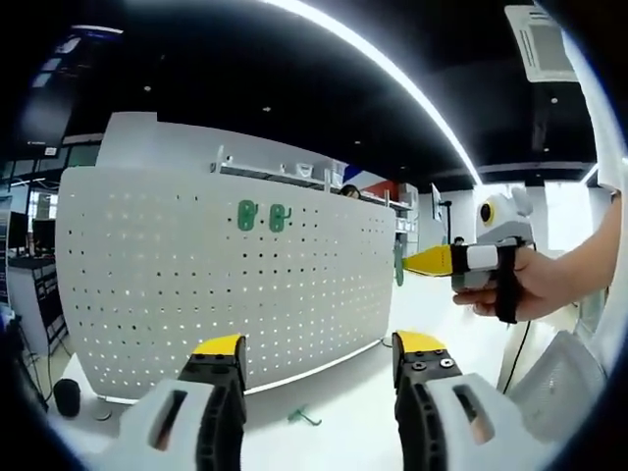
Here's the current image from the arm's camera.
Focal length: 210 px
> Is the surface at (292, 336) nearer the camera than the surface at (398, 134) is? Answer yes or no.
Yes
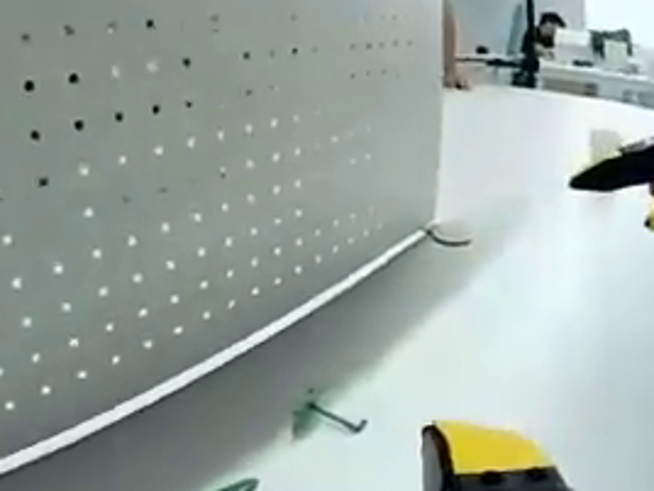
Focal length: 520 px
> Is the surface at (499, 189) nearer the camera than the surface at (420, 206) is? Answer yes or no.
No
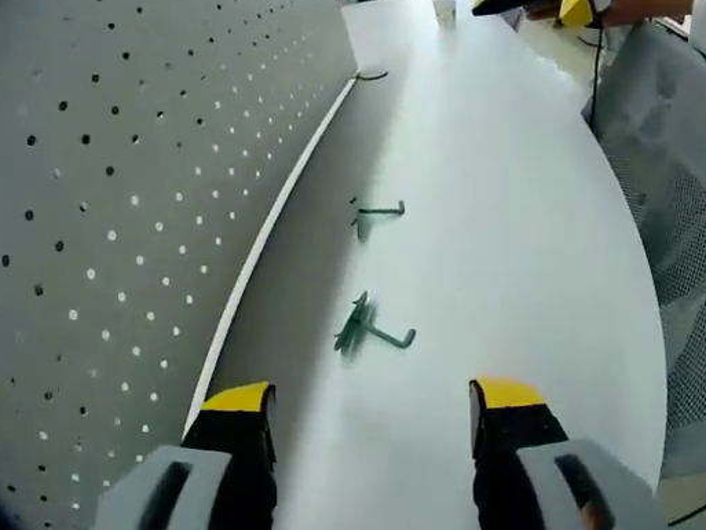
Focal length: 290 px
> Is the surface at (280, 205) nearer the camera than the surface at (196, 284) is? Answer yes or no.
No
